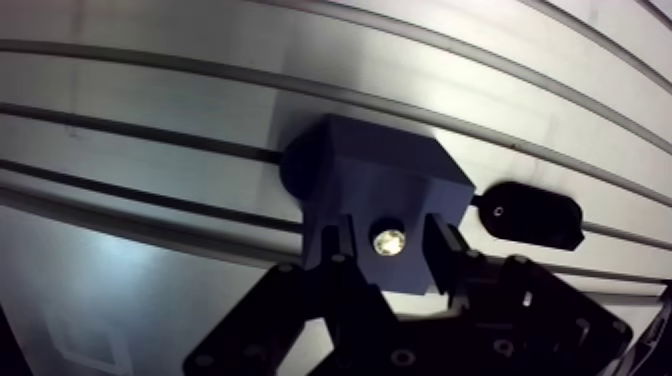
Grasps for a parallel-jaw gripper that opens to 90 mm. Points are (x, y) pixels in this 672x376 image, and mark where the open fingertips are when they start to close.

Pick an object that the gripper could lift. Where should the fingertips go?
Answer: [[522, 253], [539, 166]]

